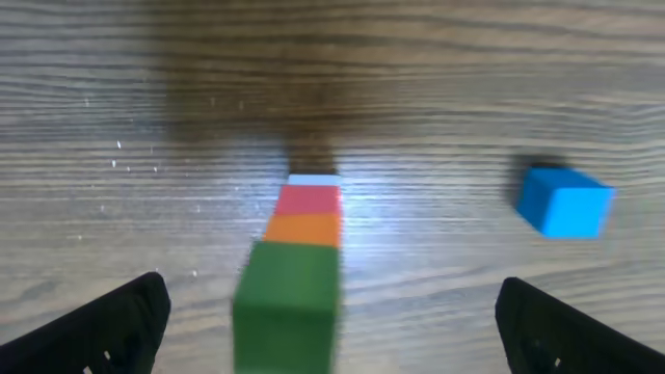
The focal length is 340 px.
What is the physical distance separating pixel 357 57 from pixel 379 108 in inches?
1.00

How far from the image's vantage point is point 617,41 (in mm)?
155

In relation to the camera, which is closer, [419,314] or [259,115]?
[259,115]

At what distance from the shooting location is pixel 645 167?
17.7 cm

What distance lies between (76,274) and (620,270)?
32.1cm

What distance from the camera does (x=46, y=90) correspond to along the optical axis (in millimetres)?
158

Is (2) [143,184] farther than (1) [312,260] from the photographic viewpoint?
Yes

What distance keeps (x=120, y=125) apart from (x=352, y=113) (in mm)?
113

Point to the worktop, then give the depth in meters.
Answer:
[468, 82], 0.159 meters

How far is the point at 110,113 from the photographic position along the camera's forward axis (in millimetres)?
162

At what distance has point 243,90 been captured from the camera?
0.159m

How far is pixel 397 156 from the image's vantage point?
17.2 centimetres

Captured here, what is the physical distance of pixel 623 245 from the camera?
7.70 inches

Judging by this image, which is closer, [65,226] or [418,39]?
[418,39]

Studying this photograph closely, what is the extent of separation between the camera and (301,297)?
0.264ft

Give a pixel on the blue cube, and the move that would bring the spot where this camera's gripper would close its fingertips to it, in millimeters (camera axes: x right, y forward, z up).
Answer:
(564,201), offset (107, 55, 26)

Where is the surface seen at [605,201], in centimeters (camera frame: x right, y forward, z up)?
(12.6, 15.5, -0.5)

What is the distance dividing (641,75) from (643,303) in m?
0.145

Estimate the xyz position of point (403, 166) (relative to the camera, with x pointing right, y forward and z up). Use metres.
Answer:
(0.037, 0.174, 0.012)
